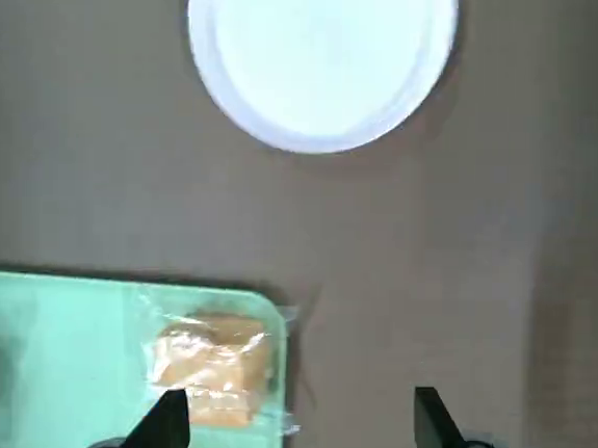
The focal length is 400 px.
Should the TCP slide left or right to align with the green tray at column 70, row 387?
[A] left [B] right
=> A
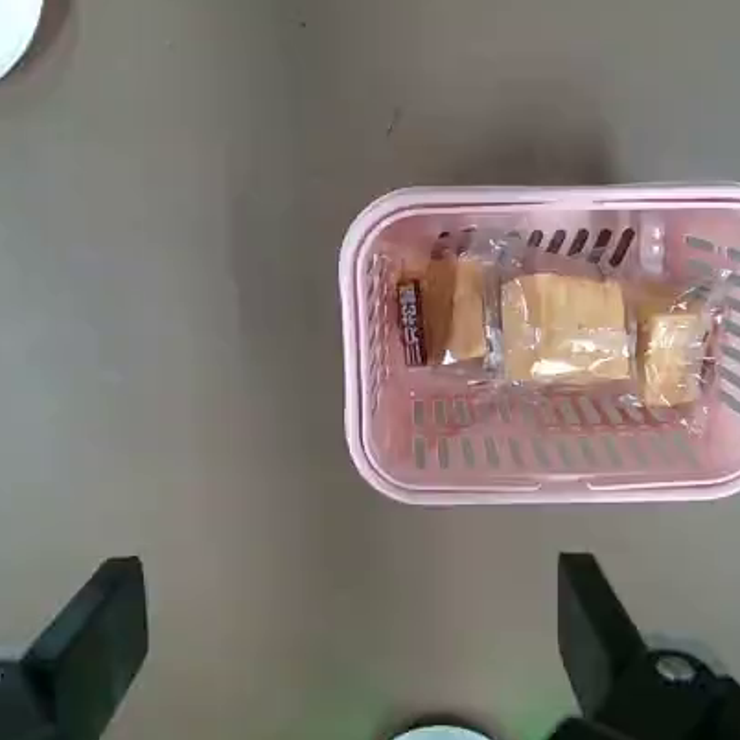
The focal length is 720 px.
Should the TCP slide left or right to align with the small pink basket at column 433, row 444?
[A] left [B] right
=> B
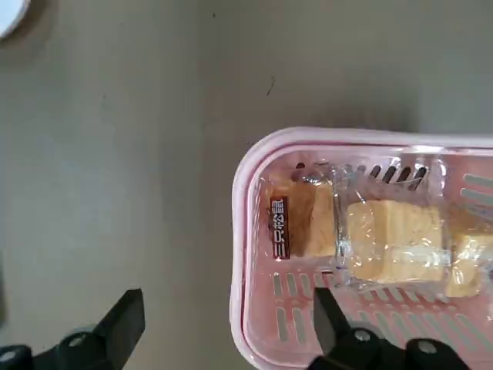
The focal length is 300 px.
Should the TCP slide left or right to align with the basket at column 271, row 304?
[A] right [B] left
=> A
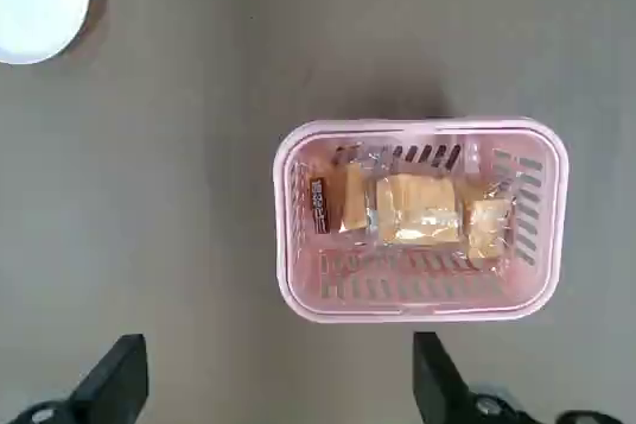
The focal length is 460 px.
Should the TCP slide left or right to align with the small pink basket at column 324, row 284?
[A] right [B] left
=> A
